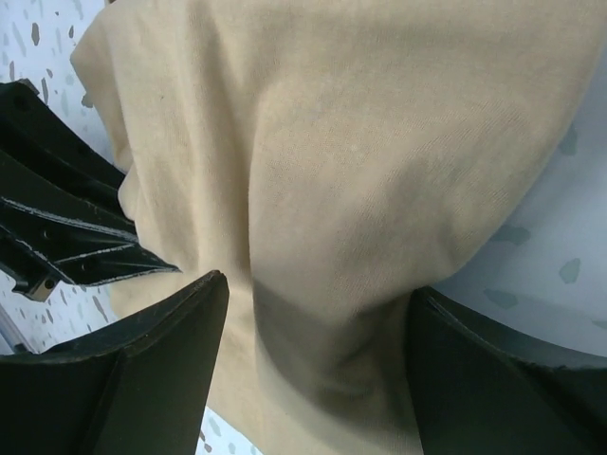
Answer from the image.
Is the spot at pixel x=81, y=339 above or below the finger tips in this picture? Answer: Below
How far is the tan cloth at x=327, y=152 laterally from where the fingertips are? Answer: Right: 0.7 centimeters
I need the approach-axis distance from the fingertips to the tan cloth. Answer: 1.3 centimeters
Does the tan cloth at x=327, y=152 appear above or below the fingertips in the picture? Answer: Above
